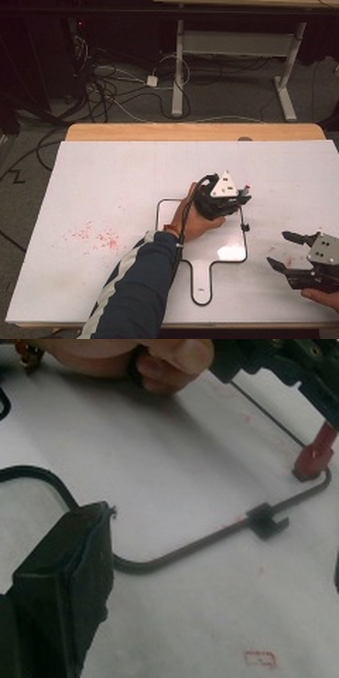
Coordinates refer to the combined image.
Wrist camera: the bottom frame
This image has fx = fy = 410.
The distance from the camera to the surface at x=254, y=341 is 0.183 metres.
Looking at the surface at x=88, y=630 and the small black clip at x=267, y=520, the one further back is the small black clip at x=267, y=520.
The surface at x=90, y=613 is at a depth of 0.084 metres.
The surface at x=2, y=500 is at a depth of 0.200 metres.
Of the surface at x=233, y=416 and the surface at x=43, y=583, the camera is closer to the surface at x=43, y=583.
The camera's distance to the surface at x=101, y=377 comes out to 0.277 metres.
